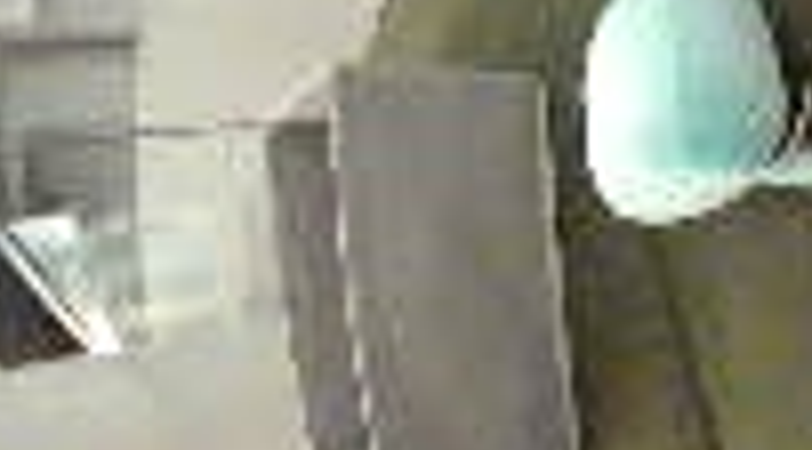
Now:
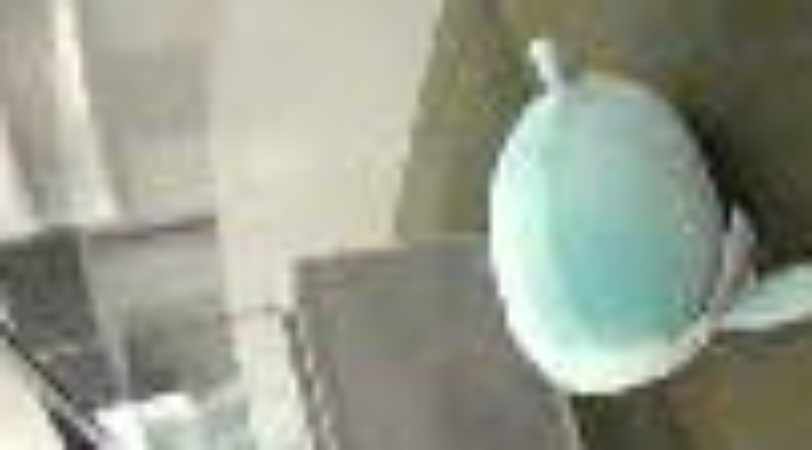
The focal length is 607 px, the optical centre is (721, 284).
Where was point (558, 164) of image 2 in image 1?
[678, 26]
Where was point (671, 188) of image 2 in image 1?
[763, 49]
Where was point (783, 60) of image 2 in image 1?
out of view
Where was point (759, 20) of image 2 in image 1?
out of view
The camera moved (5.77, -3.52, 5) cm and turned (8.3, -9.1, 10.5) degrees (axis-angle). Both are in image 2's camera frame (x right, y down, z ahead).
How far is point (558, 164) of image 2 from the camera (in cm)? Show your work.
In image 1: (678, 26)
Lens distortion: too large to triangulate
Estimated depth ≈ 19.0 cm
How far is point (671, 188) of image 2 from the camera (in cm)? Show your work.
In image 1: (763, 49)
Lens distortion: too large to triangulate
Estimated depth ≈ 19.7 cm
